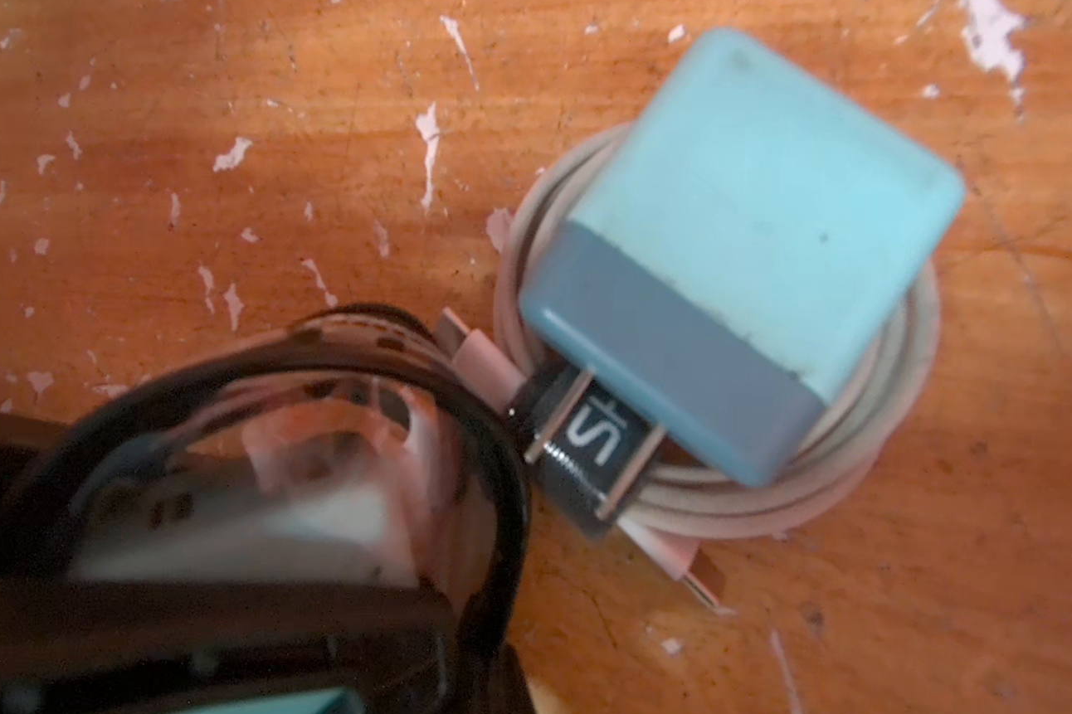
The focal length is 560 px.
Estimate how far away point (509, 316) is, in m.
0.103
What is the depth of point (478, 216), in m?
0.118
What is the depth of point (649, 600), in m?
0.102
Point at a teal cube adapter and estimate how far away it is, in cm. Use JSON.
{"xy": [730, 264], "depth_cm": 7.1}
